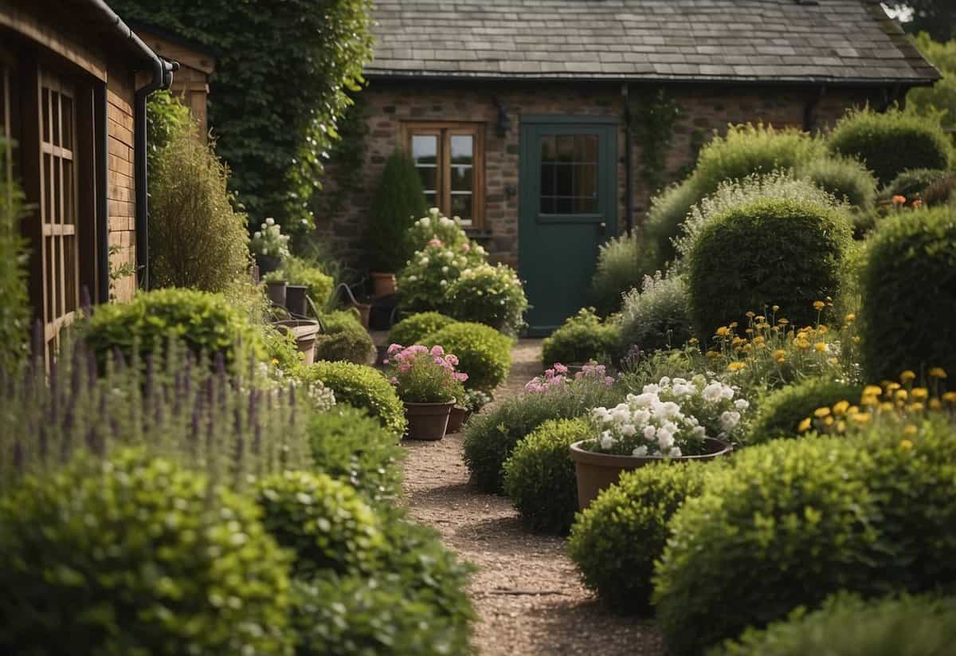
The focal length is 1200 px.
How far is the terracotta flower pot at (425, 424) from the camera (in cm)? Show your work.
Endpoints: (404, 406), (453, 406)
Actual size ≈ 37.3 cm
Apparent size = 453 - 404 = 49 px
Distance = focal length * actual size / apparent size = 1200 * 37.3 / 49 = 913.5 cm
